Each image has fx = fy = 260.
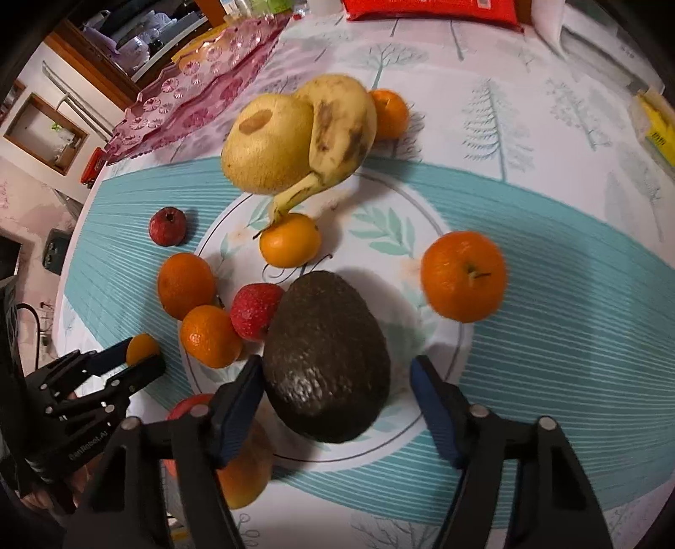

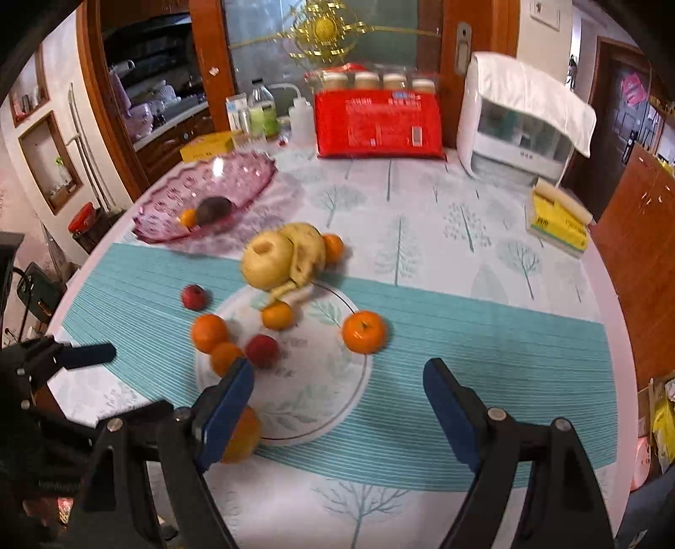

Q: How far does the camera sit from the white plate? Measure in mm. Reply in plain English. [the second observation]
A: Roughly 251 mm.
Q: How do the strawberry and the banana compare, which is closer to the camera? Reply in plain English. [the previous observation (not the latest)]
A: That's the banana.
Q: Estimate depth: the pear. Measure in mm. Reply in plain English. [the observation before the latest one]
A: That's 121 mm.
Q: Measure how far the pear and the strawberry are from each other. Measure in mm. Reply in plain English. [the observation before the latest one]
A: Best guess: 92 mm.
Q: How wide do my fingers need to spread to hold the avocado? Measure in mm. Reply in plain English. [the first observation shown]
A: My estimate is 54 mm.
